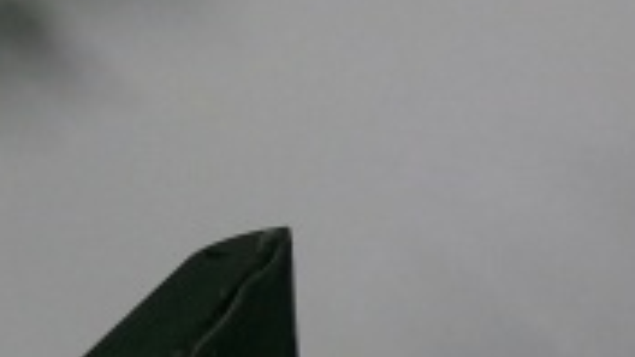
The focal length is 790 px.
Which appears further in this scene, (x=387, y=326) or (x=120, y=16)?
(x=120, y=16)

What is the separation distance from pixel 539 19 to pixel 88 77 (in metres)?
0.174

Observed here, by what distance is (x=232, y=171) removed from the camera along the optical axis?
0.250m

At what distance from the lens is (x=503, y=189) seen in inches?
7.82

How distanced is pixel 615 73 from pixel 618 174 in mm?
38

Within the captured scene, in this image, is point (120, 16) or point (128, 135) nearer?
point (128, 135)

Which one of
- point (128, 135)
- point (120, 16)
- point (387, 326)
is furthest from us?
point (120, 16)

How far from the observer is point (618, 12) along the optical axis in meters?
0.226

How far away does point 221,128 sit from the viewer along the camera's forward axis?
267 millimetres

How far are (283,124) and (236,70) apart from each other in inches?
1.62

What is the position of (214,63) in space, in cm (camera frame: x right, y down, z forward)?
(-3.4, -4.1, 29.5)

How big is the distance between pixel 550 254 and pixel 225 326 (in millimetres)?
118

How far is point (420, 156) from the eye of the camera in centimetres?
22.0

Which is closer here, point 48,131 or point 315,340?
point 315,340

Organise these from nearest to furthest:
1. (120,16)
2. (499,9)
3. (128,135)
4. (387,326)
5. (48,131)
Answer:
(387,326) → (499,9) → (128,135) → (48,131) → (120,16)

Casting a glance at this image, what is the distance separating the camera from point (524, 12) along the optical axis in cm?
24.4

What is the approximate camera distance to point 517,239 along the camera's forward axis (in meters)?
0.186

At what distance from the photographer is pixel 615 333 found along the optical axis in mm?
158

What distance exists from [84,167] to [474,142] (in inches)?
5.37

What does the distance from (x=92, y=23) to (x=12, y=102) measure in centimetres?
4.6

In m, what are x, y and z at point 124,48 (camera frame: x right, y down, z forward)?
(-0.071, -0.049, 0.327)

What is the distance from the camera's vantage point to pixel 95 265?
24.7cm

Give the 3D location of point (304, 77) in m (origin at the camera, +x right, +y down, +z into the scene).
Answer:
(-0.003, -0.033, 0.267)
